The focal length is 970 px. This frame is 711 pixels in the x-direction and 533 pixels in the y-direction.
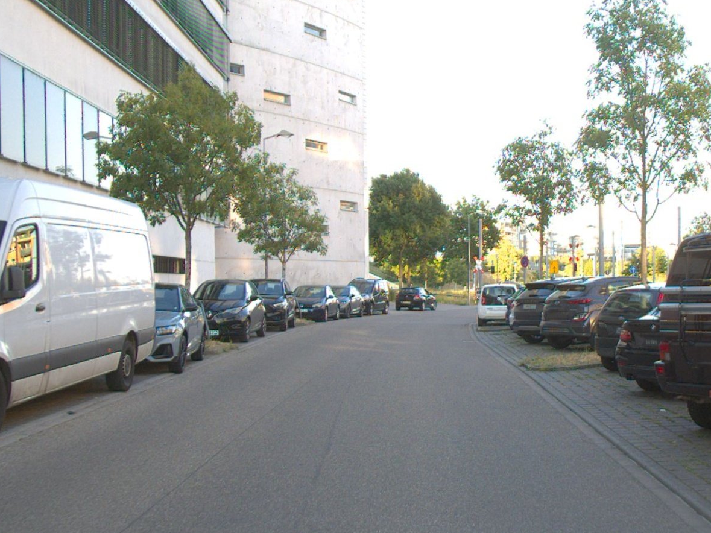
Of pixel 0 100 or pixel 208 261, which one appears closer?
pixel 0 100

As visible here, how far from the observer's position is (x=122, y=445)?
9.28m

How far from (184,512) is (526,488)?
2.52m

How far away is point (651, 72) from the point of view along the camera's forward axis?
2020 centimetres

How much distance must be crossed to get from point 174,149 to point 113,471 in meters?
13.5

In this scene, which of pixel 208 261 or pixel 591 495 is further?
pixel 208 261

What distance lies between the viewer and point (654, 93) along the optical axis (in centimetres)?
1848

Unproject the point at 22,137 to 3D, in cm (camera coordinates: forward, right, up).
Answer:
(2351, -774, 286)

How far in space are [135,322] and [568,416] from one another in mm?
6263

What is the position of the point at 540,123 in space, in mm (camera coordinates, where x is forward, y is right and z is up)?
(33987, 6492, 4804)

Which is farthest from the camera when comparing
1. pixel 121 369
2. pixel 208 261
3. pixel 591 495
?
pixel 208 261

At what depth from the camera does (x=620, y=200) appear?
63.6 feet

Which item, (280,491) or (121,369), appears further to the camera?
(121,369)

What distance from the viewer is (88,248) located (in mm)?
12222

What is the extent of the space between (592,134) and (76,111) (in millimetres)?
14442

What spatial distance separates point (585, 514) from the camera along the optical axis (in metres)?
6.48

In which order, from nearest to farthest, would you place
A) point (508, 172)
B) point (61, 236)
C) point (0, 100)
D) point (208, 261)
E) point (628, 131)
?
point (61, 236), point (628, 131), point (0, 100), point (508, 172), point (208, 261)

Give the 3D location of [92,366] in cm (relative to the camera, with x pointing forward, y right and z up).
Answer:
(1227, -322, -118)

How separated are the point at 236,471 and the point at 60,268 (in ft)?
14.2

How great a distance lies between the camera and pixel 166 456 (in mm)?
8636

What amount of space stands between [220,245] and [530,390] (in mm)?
38389

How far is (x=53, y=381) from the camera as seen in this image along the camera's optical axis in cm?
1107

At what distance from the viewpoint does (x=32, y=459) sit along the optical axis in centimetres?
853
